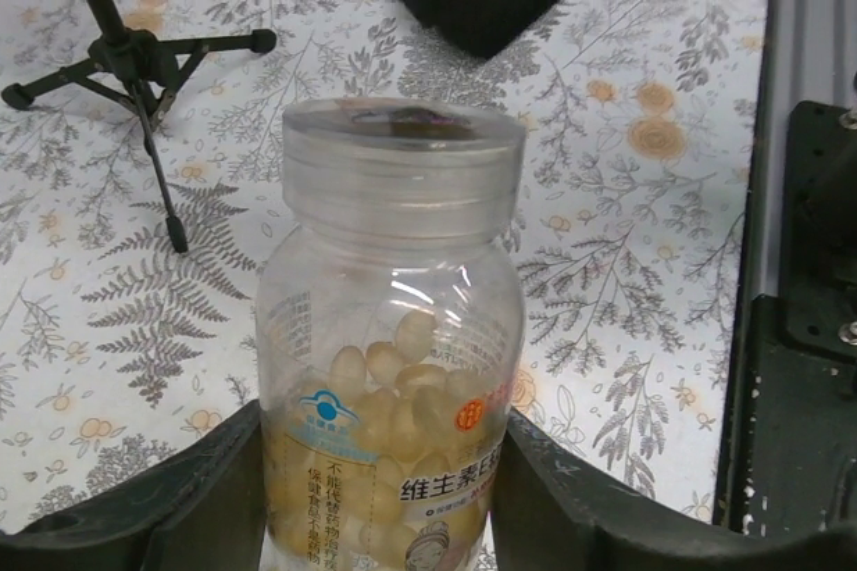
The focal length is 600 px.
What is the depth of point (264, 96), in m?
0.434
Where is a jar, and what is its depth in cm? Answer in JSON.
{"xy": [390, 299], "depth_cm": 9.2}
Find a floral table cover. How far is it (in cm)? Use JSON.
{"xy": [14, 371], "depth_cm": 33.8}
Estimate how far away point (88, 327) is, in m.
0.350
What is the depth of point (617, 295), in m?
0.359
